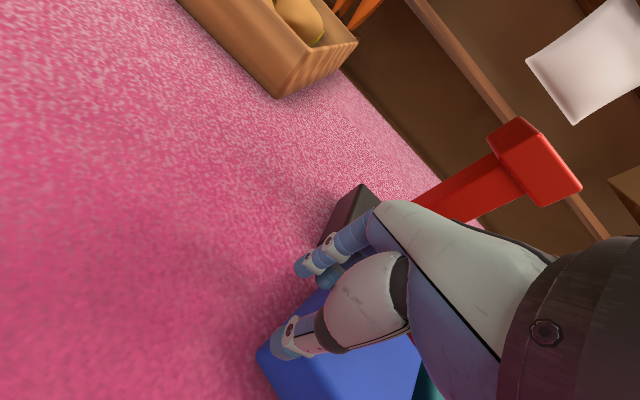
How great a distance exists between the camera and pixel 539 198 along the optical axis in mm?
197

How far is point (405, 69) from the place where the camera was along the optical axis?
1568 millimetres

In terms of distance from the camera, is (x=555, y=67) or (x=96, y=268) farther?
(x=555, y=67)

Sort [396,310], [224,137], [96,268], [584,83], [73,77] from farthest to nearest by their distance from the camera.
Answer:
1. [584,83]
2. [224,137]
3. [73,77]
4. [96,268]
5. [396,310]

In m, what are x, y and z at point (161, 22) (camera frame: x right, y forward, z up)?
(-0.194, 0.307, 0.217)

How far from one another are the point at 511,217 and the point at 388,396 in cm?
217.9

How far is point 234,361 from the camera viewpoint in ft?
0.56

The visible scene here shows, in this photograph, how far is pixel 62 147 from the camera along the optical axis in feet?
0.56

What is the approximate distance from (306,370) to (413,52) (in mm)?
1776

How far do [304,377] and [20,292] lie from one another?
15.4 cm

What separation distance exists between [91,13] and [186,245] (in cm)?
25.5

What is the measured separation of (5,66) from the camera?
0.569 feet

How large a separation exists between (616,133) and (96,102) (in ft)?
7.33

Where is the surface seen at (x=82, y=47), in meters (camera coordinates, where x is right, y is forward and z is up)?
(-0.208, 0.220, 0.133)

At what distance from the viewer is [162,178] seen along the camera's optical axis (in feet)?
0.67

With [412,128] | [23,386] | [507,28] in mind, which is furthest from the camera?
[412,128]

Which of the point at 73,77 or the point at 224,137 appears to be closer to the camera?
the point at 73,77

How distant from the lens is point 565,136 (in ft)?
4.91

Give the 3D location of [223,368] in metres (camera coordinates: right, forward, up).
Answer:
(-0.063, 0.163, -0.110)

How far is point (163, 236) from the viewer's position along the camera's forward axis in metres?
0.18

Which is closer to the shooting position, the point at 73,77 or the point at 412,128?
the point at 73,77

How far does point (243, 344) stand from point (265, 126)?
254 mm

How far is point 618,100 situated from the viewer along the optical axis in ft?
4.41
